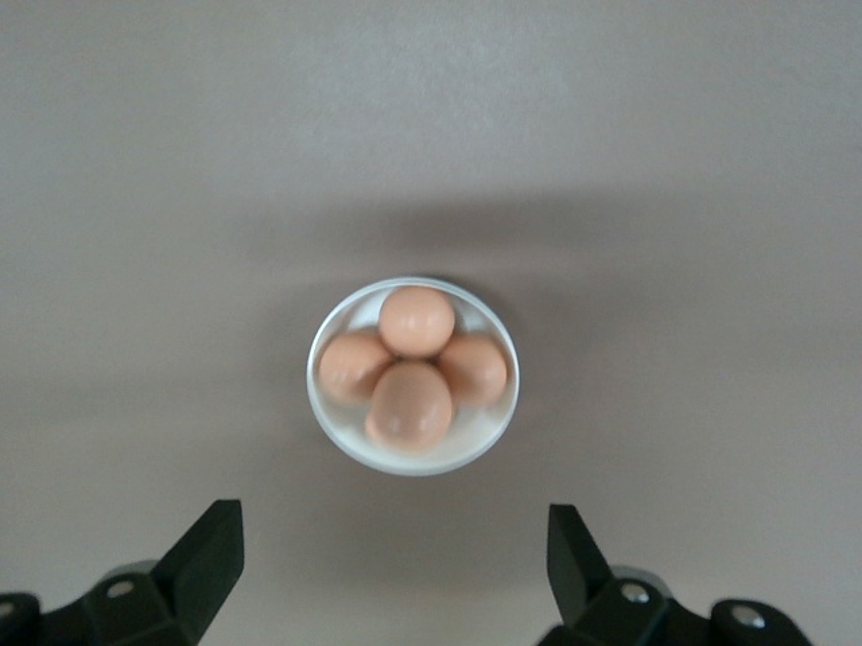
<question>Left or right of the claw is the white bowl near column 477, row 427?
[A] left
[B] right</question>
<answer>[B] right</answer>
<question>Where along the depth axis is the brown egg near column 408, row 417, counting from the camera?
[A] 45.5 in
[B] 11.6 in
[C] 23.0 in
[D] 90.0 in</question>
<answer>[B] 11.6 in</answer>
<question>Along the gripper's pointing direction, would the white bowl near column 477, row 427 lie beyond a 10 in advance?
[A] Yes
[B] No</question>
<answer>[B] No</answer>
